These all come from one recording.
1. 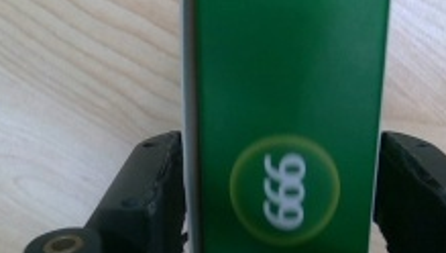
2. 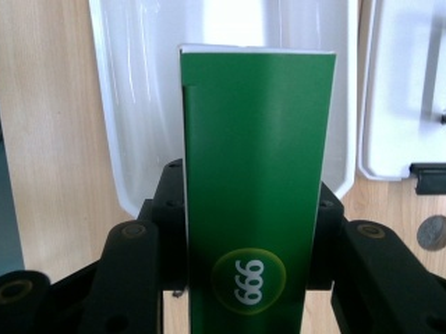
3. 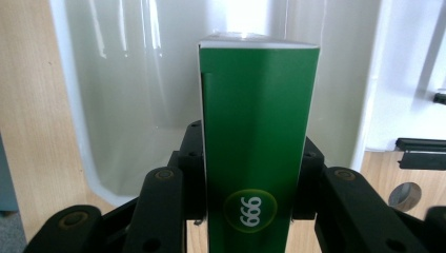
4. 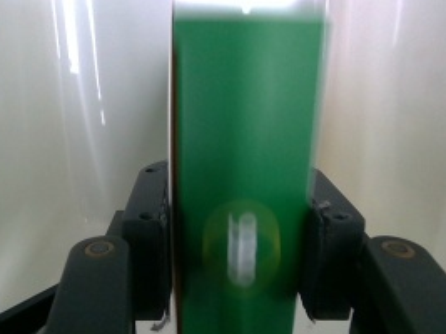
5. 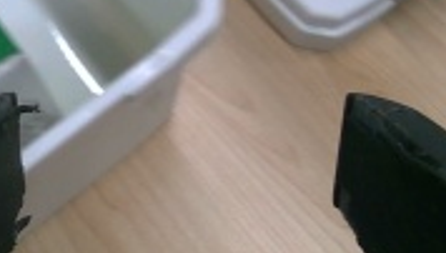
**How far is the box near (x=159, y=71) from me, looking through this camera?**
17.3 cm

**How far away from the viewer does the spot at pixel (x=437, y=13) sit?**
33.8 cm

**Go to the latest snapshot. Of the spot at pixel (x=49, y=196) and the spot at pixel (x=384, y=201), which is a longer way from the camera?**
The spot at pixel (x=49, y=196)

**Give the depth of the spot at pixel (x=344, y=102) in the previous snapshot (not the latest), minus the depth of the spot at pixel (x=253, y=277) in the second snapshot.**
13.6 cm

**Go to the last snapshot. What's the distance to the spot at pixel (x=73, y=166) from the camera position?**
22.6 cm

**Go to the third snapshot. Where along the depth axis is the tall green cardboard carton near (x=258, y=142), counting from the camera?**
6.9 cm

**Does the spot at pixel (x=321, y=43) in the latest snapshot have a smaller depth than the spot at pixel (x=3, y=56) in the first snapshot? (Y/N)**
N

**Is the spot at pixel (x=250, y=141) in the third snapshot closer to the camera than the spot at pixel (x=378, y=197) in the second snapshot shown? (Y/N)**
Y

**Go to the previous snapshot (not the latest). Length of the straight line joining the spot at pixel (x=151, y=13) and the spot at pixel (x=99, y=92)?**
5.1 cm

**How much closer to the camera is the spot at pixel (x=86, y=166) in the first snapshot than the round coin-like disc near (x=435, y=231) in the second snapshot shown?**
17.3 cm

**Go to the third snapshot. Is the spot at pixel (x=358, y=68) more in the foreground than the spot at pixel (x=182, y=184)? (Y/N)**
N

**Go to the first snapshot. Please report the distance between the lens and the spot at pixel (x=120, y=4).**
20.2 cm

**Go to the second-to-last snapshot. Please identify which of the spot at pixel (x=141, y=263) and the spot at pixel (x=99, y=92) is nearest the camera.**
The spot at pixel (x=141, y=263)

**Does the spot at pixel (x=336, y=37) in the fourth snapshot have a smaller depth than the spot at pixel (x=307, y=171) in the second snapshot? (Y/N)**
N

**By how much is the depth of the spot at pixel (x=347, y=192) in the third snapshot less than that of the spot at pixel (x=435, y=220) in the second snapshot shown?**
32.4 cm

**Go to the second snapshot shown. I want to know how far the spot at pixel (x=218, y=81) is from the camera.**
6.2 cm

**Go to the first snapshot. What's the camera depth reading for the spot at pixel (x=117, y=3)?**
20.2 cm

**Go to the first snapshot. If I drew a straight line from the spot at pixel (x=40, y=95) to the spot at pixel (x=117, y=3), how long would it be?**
5.8 cm

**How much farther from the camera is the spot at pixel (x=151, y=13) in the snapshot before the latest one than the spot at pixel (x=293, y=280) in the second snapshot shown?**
11.5 cm

